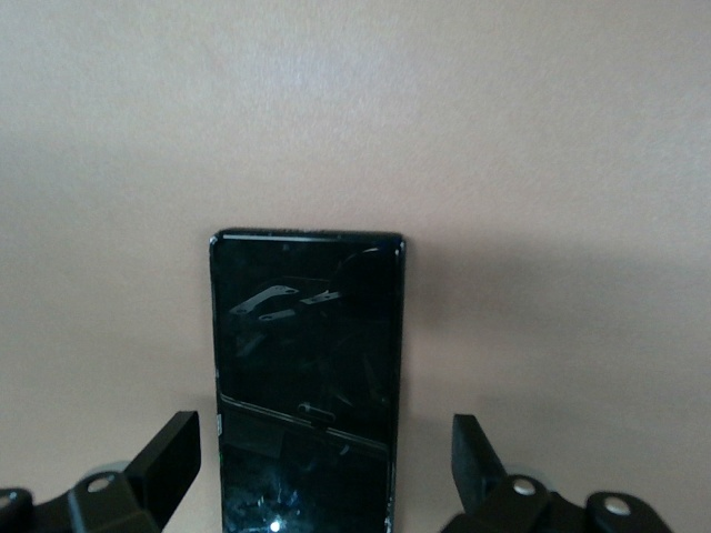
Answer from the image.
The range from the camera to point (x=319, y=184) is 6.2 in.
The depth of the long black slab phone located at (x=306, y=376) is 6.5 in.
Of point (x=241, y=128) and point (x=19, y=451), the more distant from the viewpoint is point (x=19, y=451).
Point (x=669, y=515) appears at a camera distance of 6.9 in.
